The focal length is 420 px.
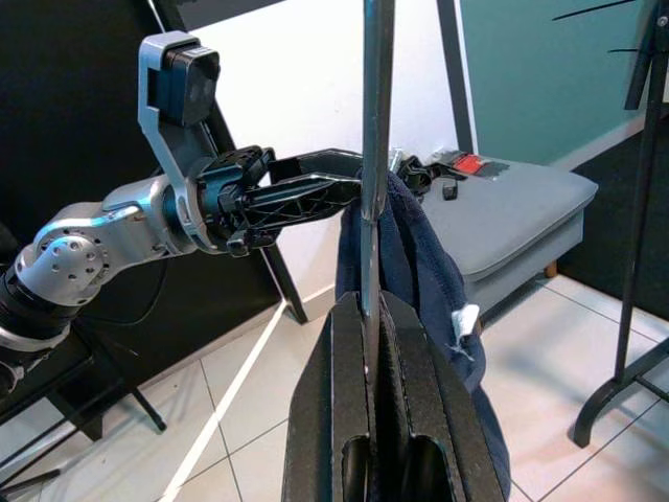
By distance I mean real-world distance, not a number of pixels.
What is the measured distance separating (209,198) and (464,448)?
0.749 ft

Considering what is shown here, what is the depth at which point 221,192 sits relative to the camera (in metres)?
0.258

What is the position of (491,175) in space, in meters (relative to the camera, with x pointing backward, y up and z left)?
(-1.245, 0.199, -0.456)

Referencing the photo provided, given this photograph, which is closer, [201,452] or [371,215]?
[371,215]

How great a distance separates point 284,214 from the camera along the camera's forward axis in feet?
0.816

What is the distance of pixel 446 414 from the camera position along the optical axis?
68mm

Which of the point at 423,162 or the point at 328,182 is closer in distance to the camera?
the point at 328,182

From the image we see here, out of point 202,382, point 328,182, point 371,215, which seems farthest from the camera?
point 202,382

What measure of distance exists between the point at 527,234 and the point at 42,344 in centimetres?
98.2

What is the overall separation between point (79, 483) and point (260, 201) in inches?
51.07

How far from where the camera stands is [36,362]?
335mm

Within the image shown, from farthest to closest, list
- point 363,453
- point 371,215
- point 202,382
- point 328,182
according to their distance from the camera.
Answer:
1. point 202,382
2. point 328,182
3. point 371,215
4. point 363,453

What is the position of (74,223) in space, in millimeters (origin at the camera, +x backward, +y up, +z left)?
(-284, 13, 175)

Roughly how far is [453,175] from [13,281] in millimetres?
1144

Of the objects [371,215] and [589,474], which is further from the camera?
[589,474]

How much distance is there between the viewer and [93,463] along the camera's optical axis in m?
1.183

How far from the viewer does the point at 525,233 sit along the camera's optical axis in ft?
3.360

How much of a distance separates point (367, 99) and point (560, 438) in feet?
3.607

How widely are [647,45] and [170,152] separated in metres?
0.669

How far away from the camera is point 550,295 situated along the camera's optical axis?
4.075 feet

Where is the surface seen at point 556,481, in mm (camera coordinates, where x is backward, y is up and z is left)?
(-889, -501, -463)

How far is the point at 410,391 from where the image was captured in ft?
0.227

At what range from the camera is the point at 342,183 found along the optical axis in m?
0.227
